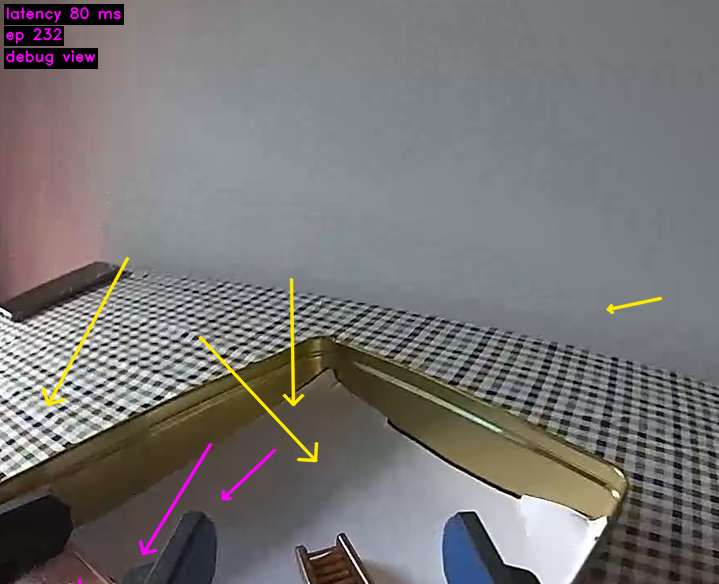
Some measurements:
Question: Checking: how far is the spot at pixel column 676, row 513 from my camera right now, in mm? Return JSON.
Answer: {"value_mm": 225}

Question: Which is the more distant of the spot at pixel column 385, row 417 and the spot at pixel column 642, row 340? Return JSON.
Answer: {"value": "spot at pixel column 642, row 340"}

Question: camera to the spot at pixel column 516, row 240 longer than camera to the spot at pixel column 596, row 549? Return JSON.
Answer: {"value": true}

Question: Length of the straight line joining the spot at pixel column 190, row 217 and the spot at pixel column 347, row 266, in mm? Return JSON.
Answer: {"value_mm": 206}

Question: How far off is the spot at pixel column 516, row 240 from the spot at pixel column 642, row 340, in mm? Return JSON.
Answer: {"value_mm": 140}

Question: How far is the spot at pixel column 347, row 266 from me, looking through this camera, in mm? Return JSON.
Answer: {"value_mm": 500}

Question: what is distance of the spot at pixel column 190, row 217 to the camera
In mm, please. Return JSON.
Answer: {"value_mm": 566}

